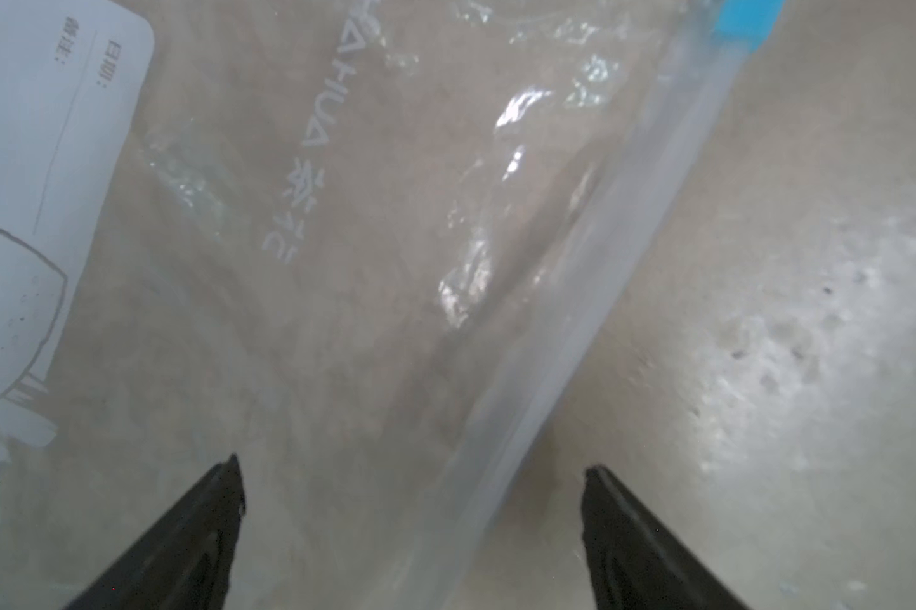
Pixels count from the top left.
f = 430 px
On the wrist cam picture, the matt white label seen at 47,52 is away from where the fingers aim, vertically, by 79 millimetres up.
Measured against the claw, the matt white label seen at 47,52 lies left.
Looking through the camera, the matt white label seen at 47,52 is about 132 millimetres away.
